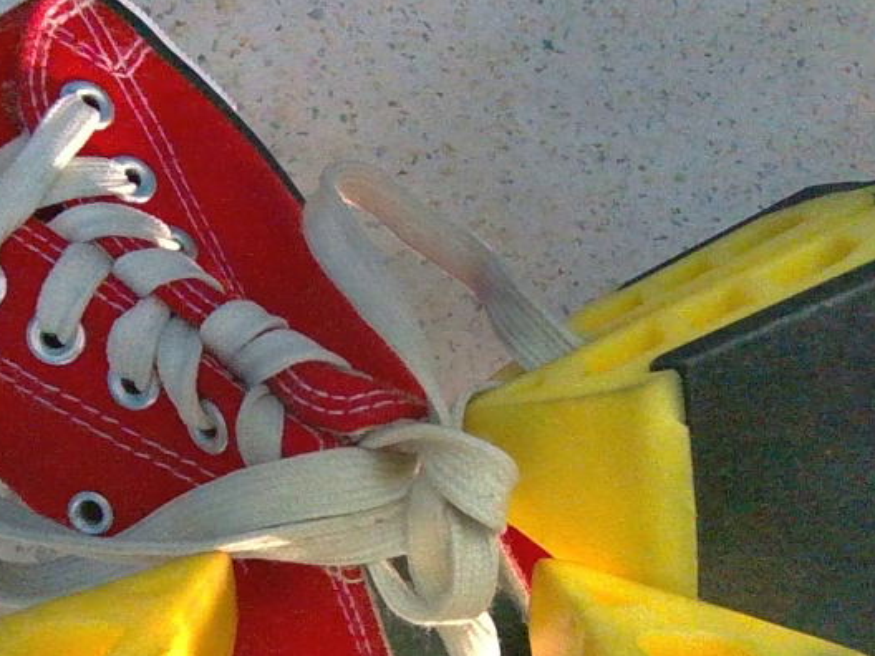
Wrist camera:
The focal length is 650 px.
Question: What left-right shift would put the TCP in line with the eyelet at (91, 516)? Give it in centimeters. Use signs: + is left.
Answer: +5.1

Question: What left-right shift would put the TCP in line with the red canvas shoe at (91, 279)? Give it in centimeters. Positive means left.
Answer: +4.9

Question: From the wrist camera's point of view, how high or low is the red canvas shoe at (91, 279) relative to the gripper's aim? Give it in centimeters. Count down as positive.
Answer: -3.5

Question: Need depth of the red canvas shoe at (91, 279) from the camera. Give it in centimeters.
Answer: 10.8

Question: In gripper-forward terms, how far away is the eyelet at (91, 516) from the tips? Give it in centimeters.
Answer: 1.9

